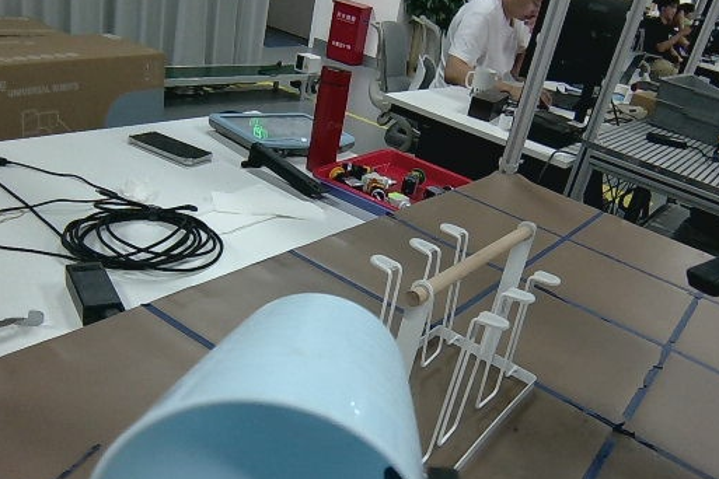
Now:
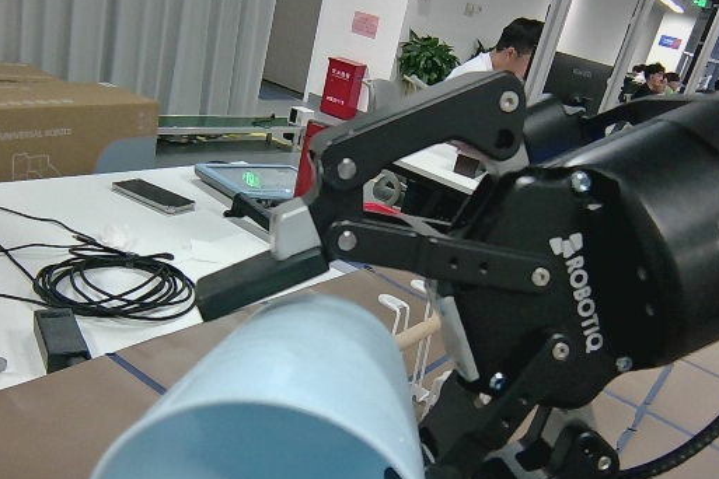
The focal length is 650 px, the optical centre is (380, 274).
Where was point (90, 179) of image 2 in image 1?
[106, 134]
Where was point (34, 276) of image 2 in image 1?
[61, 231]
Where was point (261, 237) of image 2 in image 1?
[280, 187]
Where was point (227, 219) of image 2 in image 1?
[245, 169]
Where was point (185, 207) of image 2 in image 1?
[203, 159]
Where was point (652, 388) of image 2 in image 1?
[676, 327]
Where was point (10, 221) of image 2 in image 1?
[32, 178]
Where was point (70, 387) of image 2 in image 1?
[109, 338]
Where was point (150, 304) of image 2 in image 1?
[177, 256]
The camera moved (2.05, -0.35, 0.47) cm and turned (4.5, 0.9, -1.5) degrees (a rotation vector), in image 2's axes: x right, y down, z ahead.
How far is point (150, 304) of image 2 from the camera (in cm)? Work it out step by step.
Same point in image 1: (177, 256)
Lens distortion: small
Corrected for the turn = (177, 256) rotated by (-4.5, -0.9, 1.5) degrees = (165, 302)
Shift in x = 165 - 150 = 15 px
Pixels from centre = 165 - 380 = -215 px
Depth = (focal length · move right - pixels from centre · move ahead) / shift = (650 · 2.05 - (-215) · 0.47) / 15 = (1332.5 - (-101.05)) / 15 = 1433.55 / 15 = 95.6 cm
